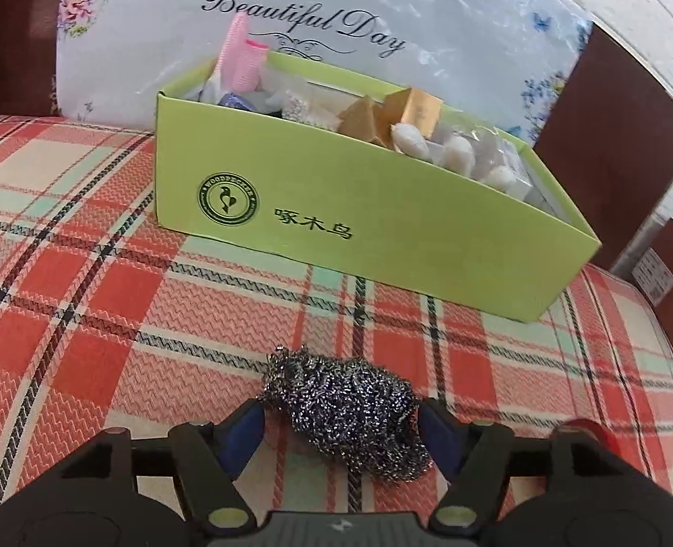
**depth from camera for the green open box at [347, 210]
[mm]**
About 211 mm

**Judging by depth only, is the spot at [219, 541] nearer to the viewer than the floral plastic-wrapped panel at [399, 24]?**
Yep

**Which object lies further away from the lens, the steel wool scrubber at [347, 417] or the spot at [537, 393]?**
The spot at [537, 393]

**How far apart are the spot at [537, 393] and the steel wool scrubber at [347, 417] in real space, point to point in mm?**
About 160 mm

**Can you tell me which is farther away, the spot at [550, 341] or the spot at [47, 416]?**
The spot at [550, 341]

**Let me know the depth of the spot at [220, 73]. [mm]**
About 217 mm

